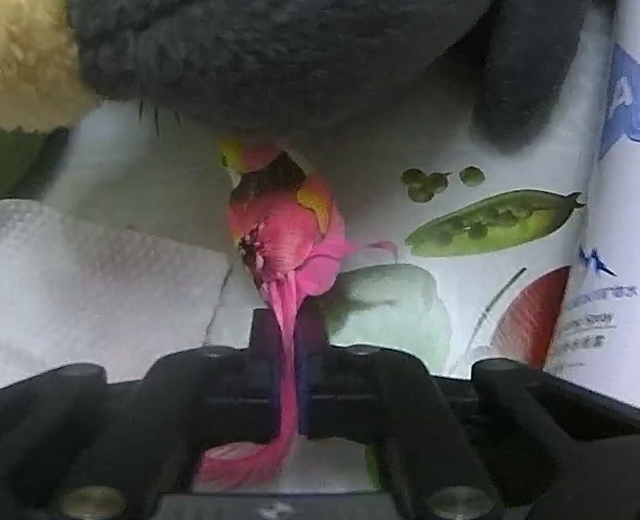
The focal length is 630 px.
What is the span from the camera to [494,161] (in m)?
0.197

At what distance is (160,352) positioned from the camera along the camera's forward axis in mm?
186

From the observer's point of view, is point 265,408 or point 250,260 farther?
point 250,260

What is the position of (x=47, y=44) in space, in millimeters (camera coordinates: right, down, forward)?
(-59, -46, 122)

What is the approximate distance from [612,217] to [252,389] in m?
0.094

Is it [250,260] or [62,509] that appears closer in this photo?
[62,509]

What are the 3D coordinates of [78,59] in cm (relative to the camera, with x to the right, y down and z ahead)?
(-5.3, -4.3, 12.5)

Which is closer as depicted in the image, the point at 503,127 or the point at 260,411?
the point at 260,411

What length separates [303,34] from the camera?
0.131 meters

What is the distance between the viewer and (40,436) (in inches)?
3.02

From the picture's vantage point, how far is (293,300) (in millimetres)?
148

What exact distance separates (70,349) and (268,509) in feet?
0.475

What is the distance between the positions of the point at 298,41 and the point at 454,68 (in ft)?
0.337

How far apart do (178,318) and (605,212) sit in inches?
4.99

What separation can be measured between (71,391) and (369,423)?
5.0cm

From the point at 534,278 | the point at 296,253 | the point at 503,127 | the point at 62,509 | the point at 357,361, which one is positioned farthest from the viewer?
the point at 503,127

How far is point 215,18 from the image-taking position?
0.125 m

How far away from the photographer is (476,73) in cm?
21.4

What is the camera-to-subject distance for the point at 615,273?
0.431 ft

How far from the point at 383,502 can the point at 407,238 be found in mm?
128

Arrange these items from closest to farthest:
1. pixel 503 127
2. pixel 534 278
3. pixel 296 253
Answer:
pixel 296 253 → pixel 534 278 → pixel 503 127

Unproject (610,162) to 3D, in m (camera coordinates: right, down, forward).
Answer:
(0.076, -0.023, 0.149)

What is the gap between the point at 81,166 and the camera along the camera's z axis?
22.1 centimetres
